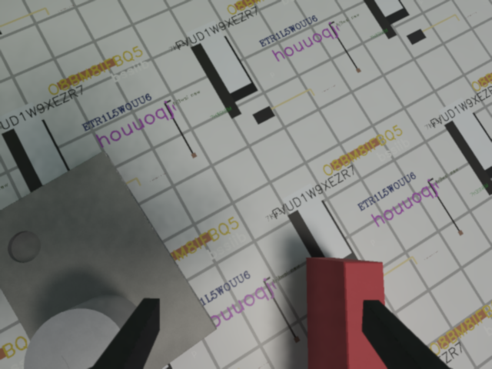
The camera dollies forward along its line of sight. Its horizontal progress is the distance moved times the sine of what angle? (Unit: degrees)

11

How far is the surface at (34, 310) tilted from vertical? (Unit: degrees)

90

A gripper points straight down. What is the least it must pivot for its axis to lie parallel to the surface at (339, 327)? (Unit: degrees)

0

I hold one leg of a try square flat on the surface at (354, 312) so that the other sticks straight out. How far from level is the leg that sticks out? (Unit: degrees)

90

